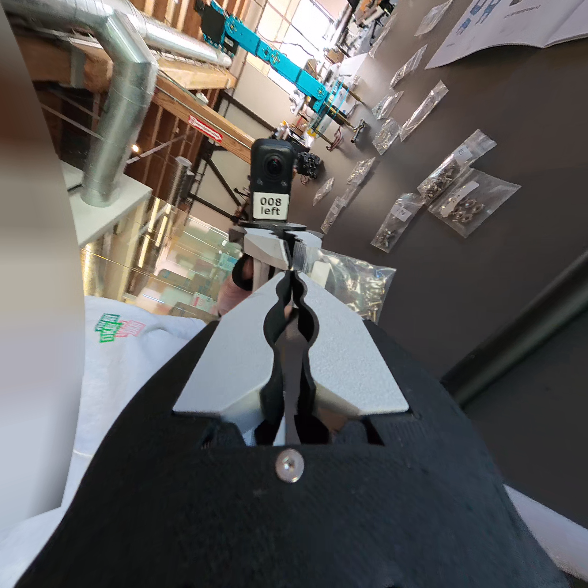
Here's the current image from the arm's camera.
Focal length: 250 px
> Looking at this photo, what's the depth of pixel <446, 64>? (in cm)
30.1 centimeters from the camera.
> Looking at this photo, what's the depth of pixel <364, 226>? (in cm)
31.0 centimeters from the camera.
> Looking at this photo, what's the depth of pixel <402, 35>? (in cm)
49.3 centimeters from the camera.
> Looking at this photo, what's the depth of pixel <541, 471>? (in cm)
10.1 centimeters from the camera.
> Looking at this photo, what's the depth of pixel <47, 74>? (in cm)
197.4 centimeters from the camera.
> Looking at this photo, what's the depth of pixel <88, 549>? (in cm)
4.0 centimeters from the camera.
